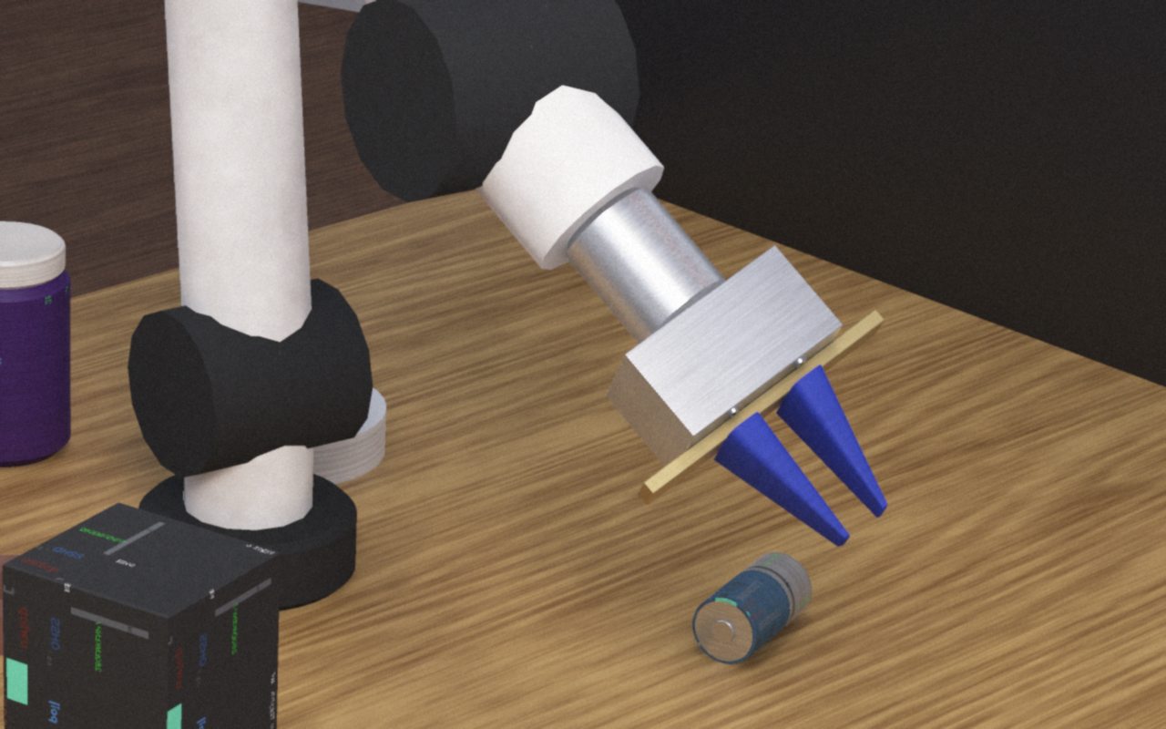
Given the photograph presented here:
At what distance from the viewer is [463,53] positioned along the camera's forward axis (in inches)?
57.35

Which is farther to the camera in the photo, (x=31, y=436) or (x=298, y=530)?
(x=31, y=436)

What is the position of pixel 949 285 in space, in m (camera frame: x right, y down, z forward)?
(0.212, -0.046, 2.232)

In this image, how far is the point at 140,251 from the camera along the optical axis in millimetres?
4627

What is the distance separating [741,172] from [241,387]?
621 millimetres

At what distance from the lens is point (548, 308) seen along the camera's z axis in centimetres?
220.4

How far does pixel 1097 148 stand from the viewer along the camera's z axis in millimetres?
2131

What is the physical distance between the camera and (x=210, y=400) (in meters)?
1.771

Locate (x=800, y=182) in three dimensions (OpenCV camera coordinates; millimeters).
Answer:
(129, -108, 2297)

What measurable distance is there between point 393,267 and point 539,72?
31.03 inches

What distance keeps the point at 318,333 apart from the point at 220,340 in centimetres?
5.1

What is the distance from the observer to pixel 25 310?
75.82 inches

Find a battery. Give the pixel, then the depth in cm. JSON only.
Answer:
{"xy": [751, 608], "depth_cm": 178.1}

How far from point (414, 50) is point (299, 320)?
0.354 metres

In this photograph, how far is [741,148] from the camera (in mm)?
2326

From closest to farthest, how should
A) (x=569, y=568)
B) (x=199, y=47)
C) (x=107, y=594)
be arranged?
(x=107, y=594) → (x=199, y=47) → (x=569, y=568)

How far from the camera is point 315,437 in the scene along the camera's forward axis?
1.820 m

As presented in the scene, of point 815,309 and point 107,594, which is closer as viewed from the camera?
point 107,594
